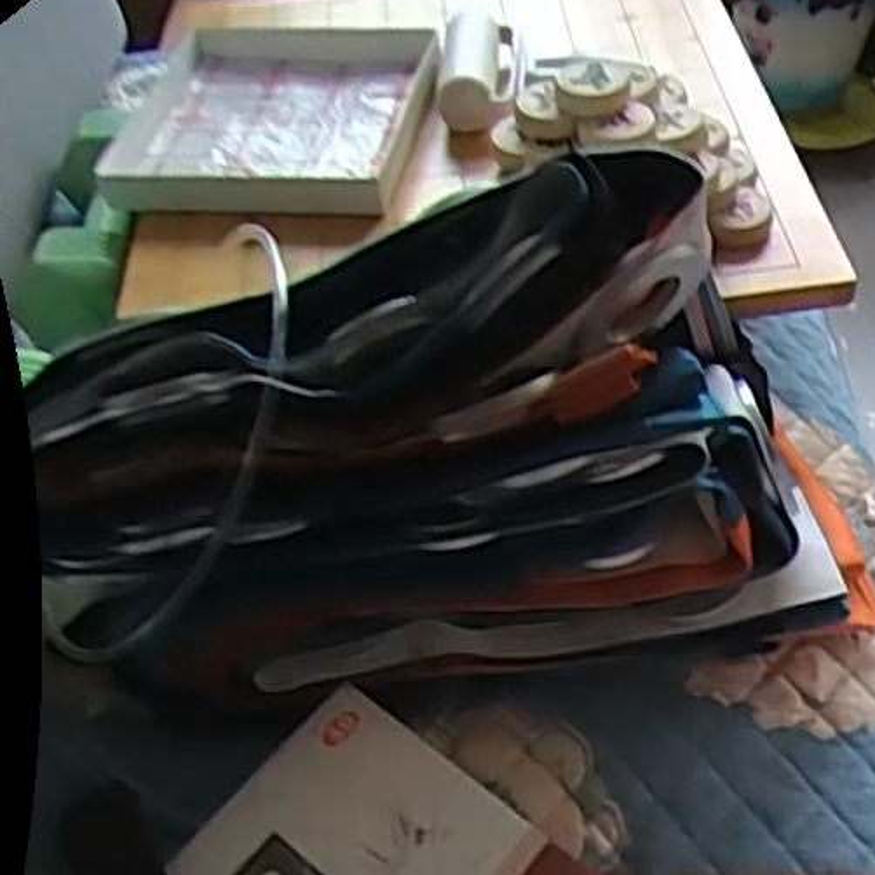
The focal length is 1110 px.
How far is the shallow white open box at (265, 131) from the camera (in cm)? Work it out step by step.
Endpoints: (120, 127), (417, 131)
Physical span ≈ 21.0 cm
Span in the image = √((417 - 120)² + (131 - 127)²) = 297 px
Distance = focal length · physical span / span in the image = 1110 · 21.0 / 297 = 78.5 cm
